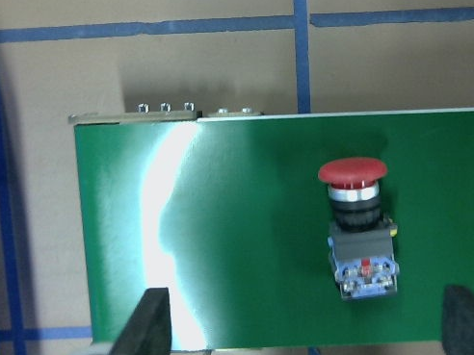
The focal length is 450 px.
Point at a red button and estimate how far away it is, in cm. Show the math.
Position in the image: (349, 172)
Edges: (319, 173), (386, 173)
Span in the image = 386 - 319 = 67 px
True span ≈ 4.0 cm
Depth = focal length × true span / span in the image = 450 × 4.0 / 67 = 26.9 cm
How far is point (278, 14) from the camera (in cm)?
33.7
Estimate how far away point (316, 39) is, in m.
0.34
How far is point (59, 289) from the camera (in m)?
0.36
